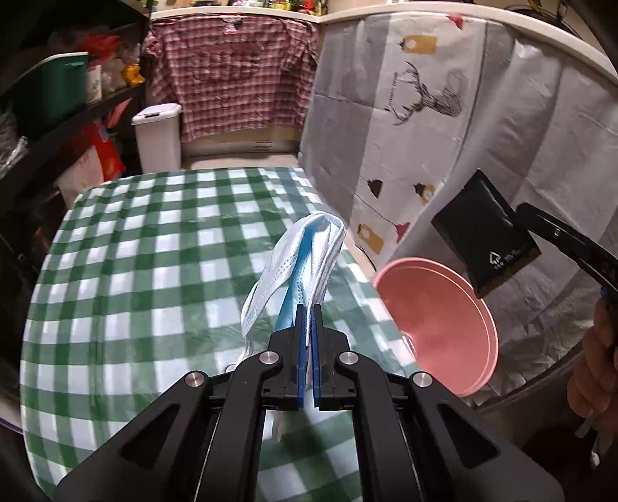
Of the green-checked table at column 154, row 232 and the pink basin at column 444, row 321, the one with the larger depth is the pink basin.
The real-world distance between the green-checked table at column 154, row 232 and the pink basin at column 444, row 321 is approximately 53.1 cm.
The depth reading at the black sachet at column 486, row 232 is 15.3 cm.
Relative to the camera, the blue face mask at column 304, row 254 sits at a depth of 13.1 cm.
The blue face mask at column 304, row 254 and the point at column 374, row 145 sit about 63.0 cm from each other.
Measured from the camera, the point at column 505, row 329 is 33.0 cm away.
